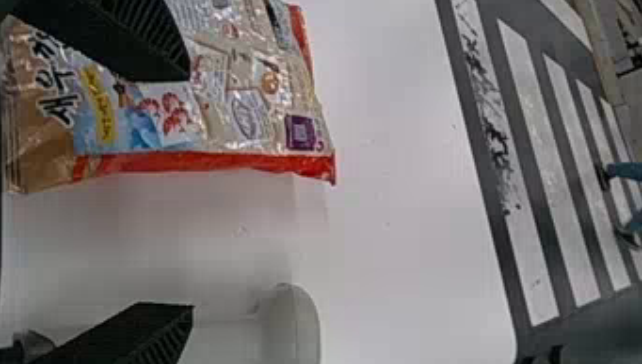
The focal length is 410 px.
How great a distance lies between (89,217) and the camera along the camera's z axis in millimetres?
246

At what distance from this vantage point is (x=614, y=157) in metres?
4.594

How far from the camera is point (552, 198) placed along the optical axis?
287.2 centimetres

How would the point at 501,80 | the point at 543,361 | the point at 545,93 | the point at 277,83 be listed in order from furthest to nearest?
the point at 545,93 → the point at 501,80 → the point at 543,361 → the point at 277,83

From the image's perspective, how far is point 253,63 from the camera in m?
0.293

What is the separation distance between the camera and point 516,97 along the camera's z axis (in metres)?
2.979

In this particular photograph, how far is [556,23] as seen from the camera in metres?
4.566

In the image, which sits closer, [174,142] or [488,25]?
[174,142]

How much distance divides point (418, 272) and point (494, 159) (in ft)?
7.274

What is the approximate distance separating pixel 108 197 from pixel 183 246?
0.179ft

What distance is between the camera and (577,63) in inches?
184.33

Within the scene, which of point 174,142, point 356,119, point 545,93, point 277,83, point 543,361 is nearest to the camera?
point 174,142

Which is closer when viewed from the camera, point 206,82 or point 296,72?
point 206,82

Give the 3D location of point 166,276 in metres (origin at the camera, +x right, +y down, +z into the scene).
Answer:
(-0.097, 0.060, 0.262)

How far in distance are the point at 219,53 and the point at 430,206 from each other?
0.295m

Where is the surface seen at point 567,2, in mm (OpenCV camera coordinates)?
(3369, -2449, 5413)

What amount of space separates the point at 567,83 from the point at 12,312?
490.1cm

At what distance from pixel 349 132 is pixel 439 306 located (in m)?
0.207

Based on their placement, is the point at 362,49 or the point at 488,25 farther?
the point at 488,25

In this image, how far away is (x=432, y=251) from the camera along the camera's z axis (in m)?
0.444

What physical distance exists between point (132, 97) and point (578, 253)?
3393 millimetres

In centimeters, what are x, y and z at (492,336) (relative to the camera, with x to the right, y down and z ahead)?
(20.5, 18.5, 47.2)

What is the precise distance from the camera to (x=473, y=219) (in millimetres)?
520
